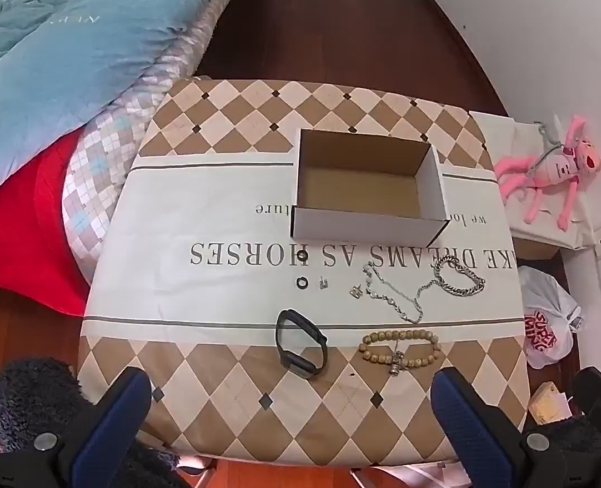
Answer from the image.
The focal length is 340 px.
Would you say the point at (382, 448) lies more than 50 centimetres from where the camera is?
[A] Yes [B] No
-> B
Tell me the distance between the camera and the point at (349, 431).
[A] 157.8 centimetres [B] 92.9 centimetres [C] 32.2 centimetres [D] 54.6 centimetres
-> C
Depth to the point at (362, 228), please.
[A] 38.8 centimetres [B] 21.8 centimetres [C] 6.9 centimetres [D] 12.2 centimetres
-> A
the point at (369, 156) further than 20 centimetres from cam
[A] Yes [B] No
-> A
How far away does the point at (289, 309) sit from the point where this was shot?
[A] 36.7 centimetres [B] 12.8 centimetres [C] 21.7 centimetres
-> A
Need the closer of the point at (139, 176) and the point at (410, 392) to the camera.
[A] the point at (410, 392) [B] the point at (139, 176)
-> A
